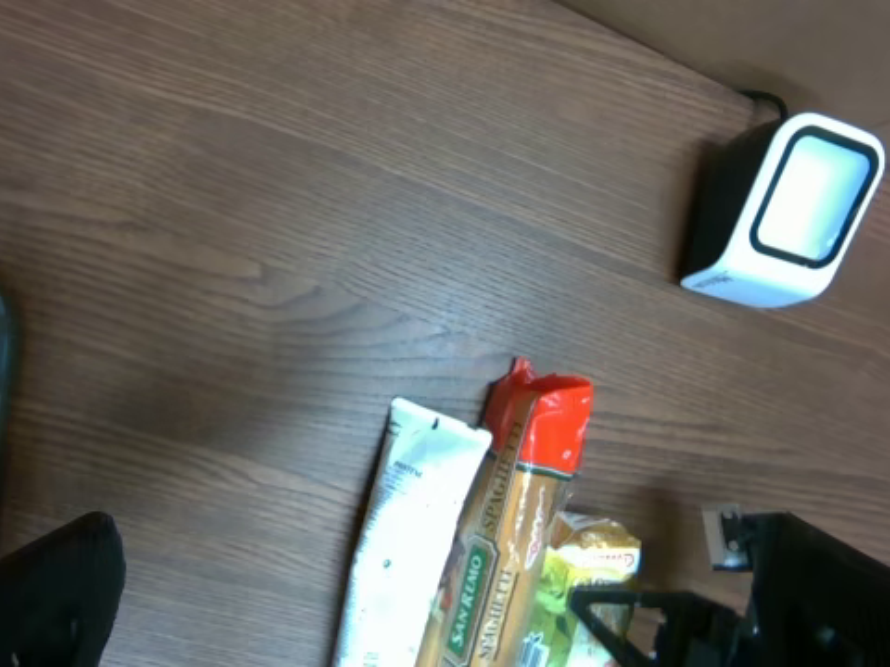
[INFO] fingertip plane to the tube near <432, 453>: 23.7 centimetres
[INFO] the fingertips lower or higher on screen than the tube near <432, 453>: lower
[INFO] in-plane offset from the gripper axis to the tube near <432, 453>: right by 0.2 centimetres, then down by 16.1 centimetres
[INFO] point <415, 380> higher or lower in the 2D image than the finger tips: higher
